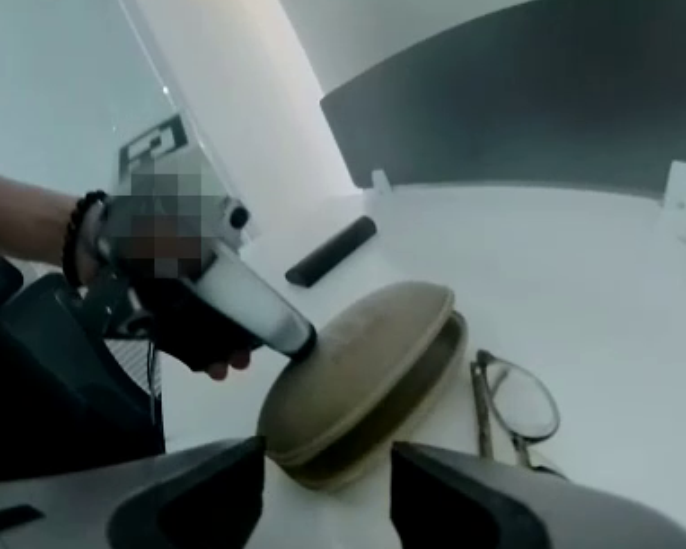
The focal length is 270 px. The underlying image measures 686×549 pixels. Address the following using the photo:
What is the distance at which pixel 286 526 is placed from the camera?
12.8 cm

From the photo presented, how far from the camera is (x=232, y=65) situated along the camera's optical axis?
2.184ft

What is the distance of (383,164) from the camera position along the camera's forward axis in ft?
1.883

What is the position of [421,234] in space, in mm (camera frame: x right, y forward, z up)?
(113, 386, 59)

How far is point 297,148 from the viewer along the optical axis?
0.824 meters

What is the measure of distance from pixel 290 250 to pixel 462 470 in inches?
20.69

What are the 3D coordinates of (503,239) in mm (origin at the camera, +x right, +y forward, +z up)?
(190, 298, 44)

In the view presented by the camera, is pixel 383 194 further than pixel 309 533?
Yes

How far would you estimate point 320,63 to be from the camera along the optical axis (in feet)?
2.345

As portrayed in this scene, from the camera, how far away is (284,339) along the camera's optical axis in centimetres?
13.9

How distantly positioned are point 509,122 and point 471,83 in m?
0.078

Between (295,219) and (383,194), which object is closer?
(383,194)

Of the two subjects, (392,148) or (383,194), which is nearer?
(392,148)

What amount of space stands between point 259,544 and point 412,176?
1.948 feet

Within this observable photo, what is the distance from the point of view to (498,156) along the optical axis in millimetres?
382

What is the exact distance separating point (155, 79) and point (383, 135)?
64.7 centimetres

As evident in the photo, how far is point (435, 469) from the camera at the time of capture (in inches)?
2.55

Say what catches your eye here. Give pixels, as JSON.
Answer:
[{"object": "glasses", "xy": [518, 400]}, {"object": "case", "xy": [363, 368]}]
